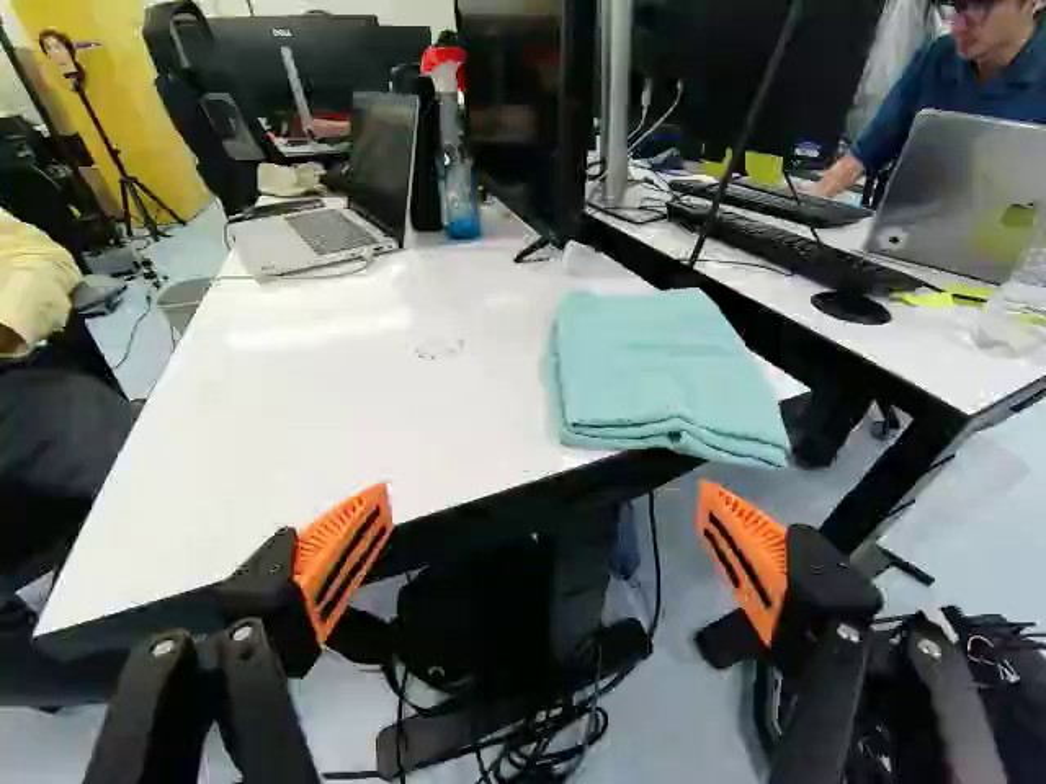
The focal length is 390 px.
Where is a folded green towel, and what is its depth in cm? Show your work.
Position in the image: (664, 368)
Edge pixels: (545, 358), (769, 382)
Size in pixels = sqrt((769 - 545)^2 + (382 - 358)^2) = 225 px
Physical size ≈ 22.1 cm
Depth = focal length * physical size / size in pixels = 390 * 22.1 / 225 = 38.3 cm
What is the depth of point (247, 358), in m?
0.411
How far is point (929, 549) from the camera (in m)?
1.067
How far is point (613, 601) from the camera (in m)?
0.968
